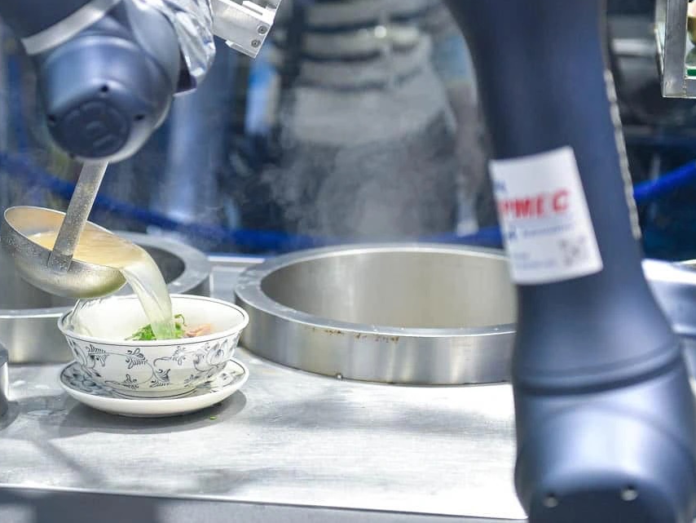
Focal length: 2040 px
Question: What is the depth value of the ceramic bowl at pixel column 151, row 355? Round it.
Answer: 6 ft or so.

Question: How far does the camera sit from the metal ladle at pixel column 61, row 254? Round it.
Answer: Roughly 6 ft.

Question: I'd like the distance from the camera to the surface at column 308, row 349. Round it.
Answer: Around 7 ft.

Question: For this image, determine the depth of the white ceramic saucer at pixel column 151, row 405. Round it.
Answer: 6 ft from the camera.

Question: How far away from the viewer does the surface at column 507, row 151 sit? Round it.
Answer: It's 4 ft away.

